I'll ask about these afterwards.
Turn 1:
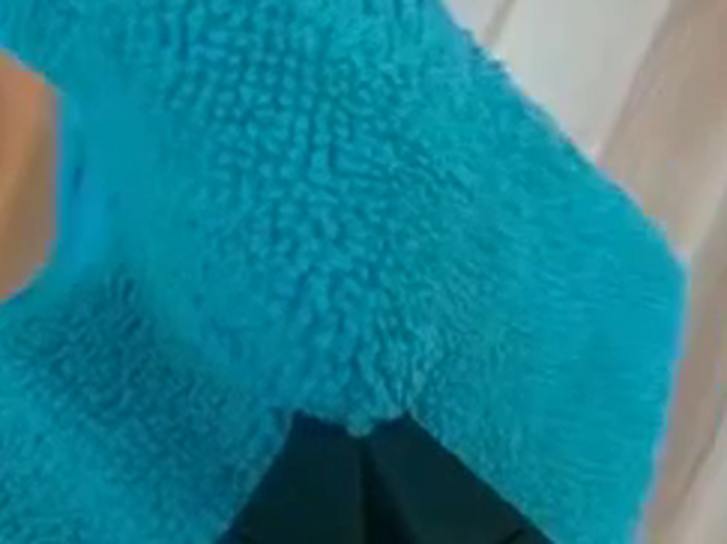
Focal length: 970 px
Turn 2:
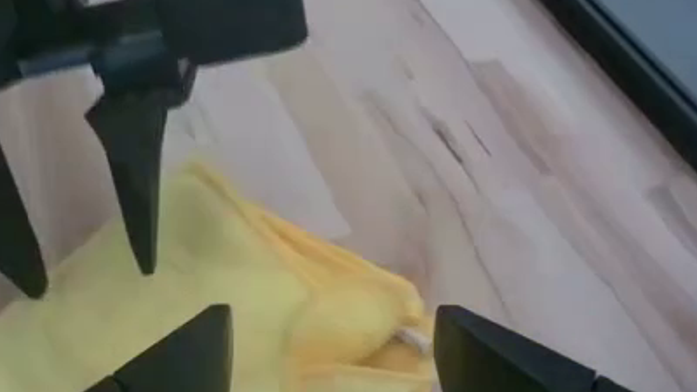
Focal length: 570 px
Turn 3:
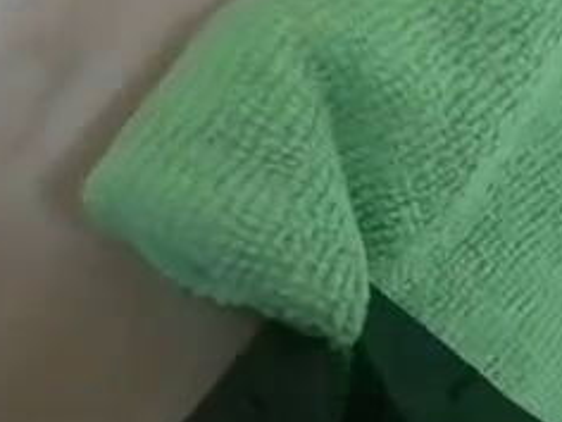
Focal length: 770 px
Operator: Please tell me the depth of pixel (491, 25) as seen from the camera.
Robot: approximately 0.105 metres
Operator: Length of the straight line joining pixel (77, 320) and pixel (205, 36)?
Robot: approximately 0.039 metres
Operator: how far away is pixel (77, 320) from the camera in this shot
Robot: approximately 0.098 metres
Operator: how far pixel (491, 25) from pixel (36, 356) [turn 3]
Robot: approximately 0.073 metres
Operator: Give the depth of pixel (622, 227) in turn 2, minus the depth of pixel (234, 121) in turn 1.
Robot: 0.214 metres
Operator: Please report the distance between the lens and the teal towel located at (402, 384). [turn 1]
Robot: approximately 0.112 metres
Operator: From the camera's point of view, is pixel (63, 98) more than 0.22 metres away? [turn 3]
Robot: no
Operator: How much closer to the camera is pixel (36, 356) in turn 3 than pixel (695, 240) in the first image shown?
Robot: 0.217 metres
